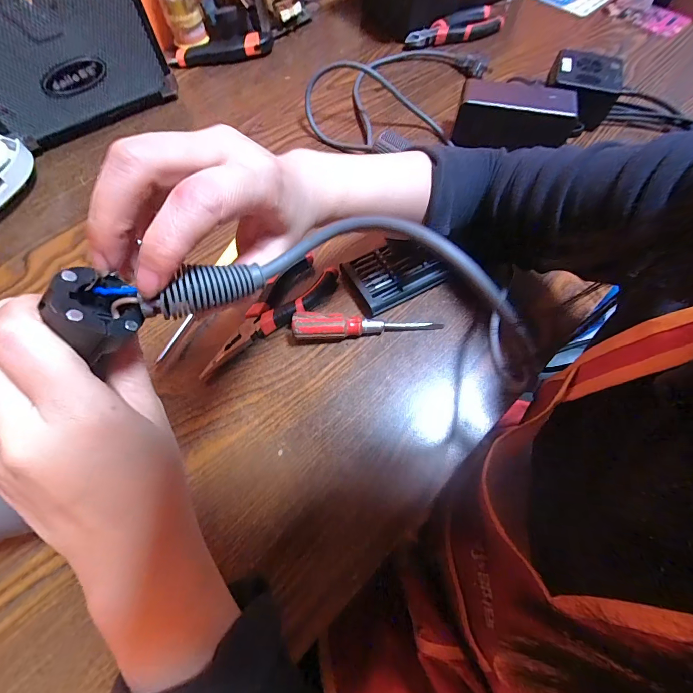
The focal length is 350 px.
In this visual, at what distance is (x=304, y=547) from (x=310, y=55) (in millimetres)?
628

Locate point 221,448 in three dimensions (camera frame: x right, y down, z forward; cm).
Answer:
(-10.5, 8.6, 29.6)

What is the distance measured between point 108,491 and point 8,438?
3.9 centimetres

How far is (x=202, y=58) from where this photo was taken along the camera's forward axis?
49.3 centimetres

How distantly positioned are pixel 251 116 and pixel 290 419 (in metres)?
0.400

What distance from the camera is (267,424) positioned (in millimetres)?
304

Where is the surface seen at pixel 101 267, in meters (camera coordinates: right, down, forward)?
(-0.094, -0.031, 0.135)

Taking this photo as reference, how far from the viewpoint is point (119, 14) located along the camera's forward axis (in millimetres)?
387

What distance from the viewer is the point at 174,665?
0.143 metres

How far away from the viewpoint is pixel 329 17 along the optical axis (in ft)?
1.756

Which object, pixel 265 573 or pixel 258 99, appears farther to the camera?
pixel 258 99

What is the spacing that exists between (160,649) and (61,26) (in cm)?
55.4

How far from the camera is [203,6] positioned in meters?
0.504

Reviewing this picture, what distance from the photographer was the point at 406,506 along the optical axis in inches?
10.88

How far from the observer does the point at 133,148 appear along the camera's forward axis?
123mm

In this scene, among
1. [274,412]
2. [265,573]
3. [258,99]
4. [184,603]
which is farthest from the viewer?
[258,99]

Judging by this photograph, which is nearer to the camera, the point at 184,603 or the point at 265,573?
the point at 184,603

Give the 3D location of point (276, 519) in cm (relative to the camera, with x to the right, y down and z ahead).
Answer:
(-5.4, 13.3, 27.1)

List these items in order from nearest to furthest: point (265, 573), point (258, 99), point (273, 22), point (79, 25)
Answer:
point (265, 573)
point (79, 25)
point (258, 99)
point (273, 22)

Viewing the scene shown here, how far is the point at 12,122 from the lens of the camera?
398mm

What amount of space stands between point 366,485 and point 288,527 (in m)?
0.067

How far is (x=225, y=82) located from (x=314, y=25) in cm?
17.3

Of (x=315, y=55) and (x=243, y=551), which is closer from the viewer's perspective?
(x=243, y=551)
